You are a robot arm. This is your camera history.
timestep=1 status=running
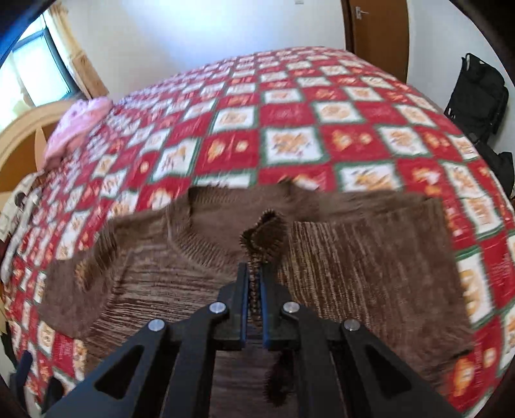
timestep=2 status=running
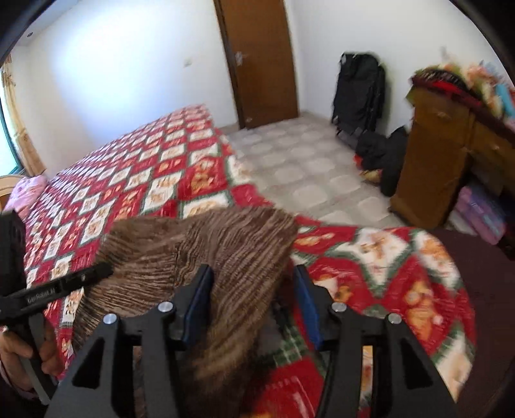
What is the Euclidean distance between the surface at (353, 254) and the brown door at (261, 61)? About 2.290 m
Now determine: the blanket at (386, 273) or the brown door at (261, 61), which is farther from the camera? The brown door
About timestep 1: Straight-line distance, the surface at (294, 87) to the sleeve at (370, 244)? About 0.383 m
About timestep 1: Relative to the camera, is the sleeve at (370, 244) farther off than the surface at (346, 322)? Yep
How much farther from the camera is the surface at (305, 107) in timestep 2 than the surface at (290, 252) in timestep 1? 1.971 m
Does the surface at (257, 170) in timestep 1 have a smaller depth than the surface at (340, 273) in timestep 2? Nope
